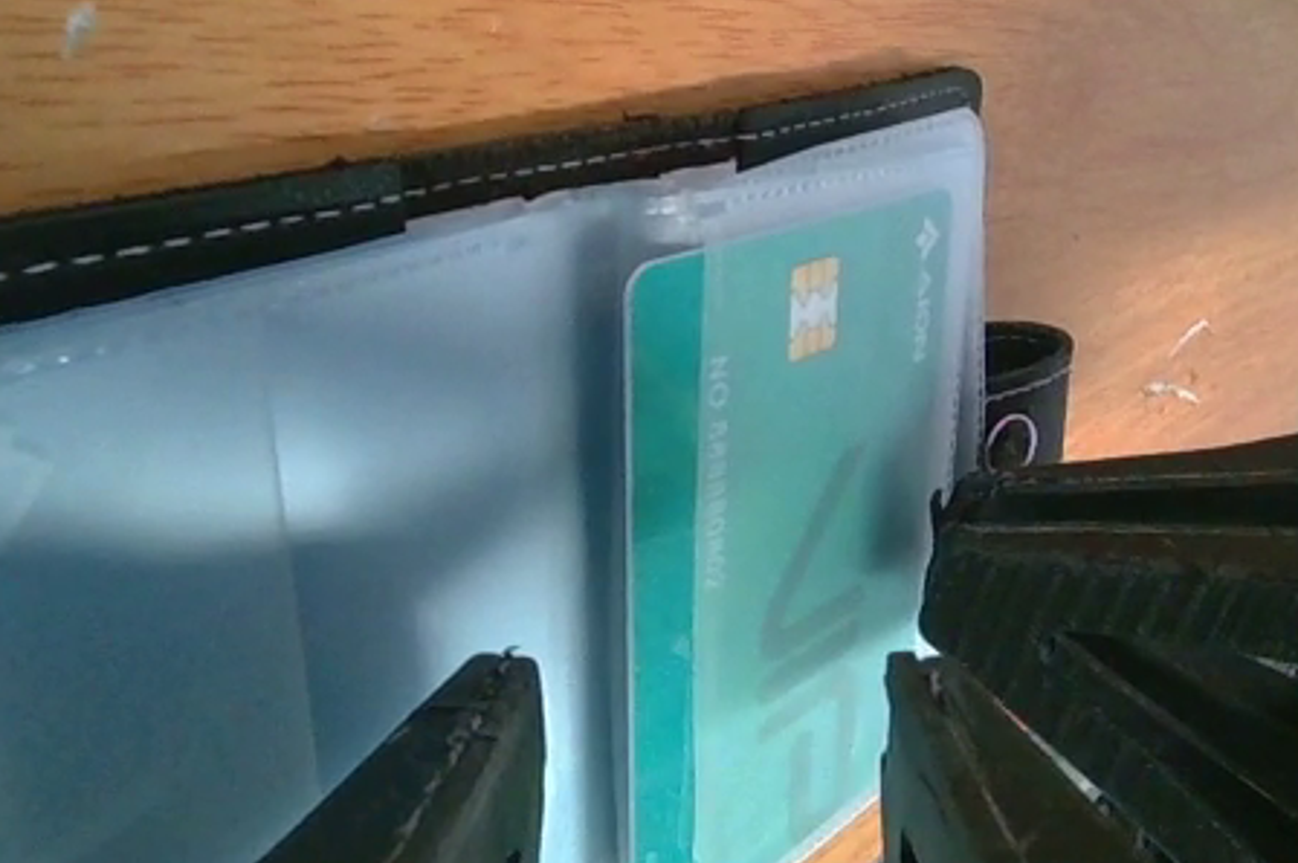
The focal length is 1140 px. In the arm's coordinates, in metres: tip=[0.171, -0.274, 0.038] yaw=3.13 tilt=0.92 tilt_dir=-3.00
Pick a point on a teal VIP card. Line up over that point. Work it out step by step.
Teal VIP card: pixel (789, 354)
Going straight down, the gripper lands at: (546, 631)
Error right in the picture: about 0.032 m
Error up in the picture: about 0.020 m
Picture right, in the arm's axes = (cos(yaw), sin(yaw)) = (cos(3.13), sin(3.13)) = (-1.000, 0.012)
Picture up, in the arm's axes = (-sin(yaw), cos(yaw)) = (-0.012, -1.000)
Move = error right * picture right + error up * picture up = 0.032 * (-1.000, 0.012) + 0.020 * (-0.012, -1.000) = (-0.032, -0.020) m
Target = tip + move = (0.171, -0.274) + (-0.032, -0.020) = (0.139, -0.294) m
Length of the move = sqrt((-0.032)^2 + (-0.020)^2) = 0.038 m
Lined up before the move (within 0.02 m)? 0.038 >= 0.02, so no
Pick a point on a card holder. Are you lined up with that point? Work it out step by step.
Card holder: pixel (157, 516)
Going straight down, the gripper lands at: (546, 631)
Error right in the picture: about -0.033 m
Error up in the picture: about 0.027 m
Picture right, in the arm's axes = (cos(yaw), sin(yaw)) = (cos(3.13), sin(3.13)) = (-1.000, 0.012)
Picture up, in the arm's axes = (-sin(yaw), cos(yaw)) = (-0.012, -1.000)
Move = error right * picture right + error up * picture up = -0.033 * (-1.000, 0.012) + 0.027 * (-0.012, -1.000) = (0.033, -0.027) m
Target = tip + move = (0.171, -0.274) + (0.033, -0.027) = (0.204, -0.301) m
Length of the move = sqrt(0.033^2 + (-0.027)^2) = 0.043 m
Lined up (within 0.02 m)? 0.043 >= 0.02, so no
